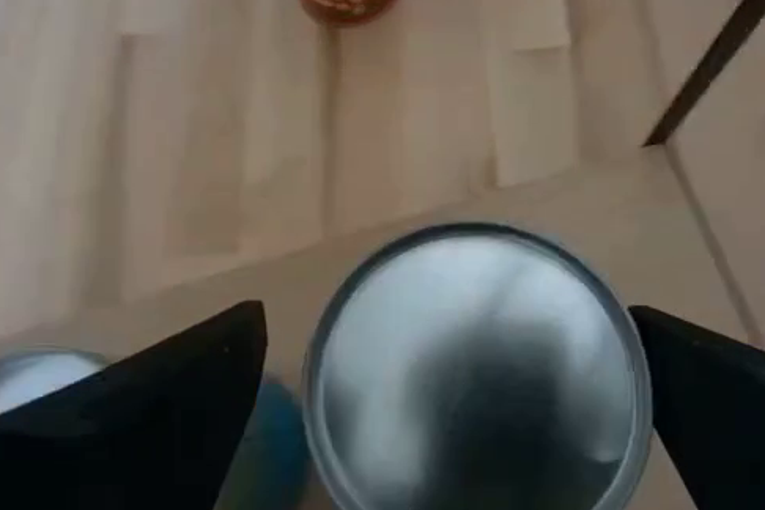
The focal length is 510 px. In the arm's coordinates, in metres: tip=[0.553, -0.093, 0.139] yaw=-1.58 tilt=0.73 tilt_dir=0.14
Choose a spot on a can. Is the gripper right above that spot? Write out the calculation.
Can: pixel (479, 402)
Spot straight below the gripper: (458, 332)
Offset right in the image ≈ 0.004 m
Offset up in the image ≈ -0.015 m
Image right, in the arm's axes = (cos(yaw), sin(yaw)) = (cos(-1.58), sin(-1.58)) = (-0.009, -1.000)
Image up, in the arm's axes = (-sin(yaw), cos(yaw)) = (1.000, -0.009)
Move = offset right × image right + offset up × image up = 0.004 × (-0.009, -1.000) + (-0.015) × (1.000, -0.009) = (-0.015, -0.004) m
Target = tip + move = (0.553, -0.093) + (-0.015, -0.004) = (0.538, -0.097) m
Length of the move = √((-0.015)² + (-0.004)²) = 0.016 m
Lined up (within 0.02 m)? 0.016 < 0.02, so yes
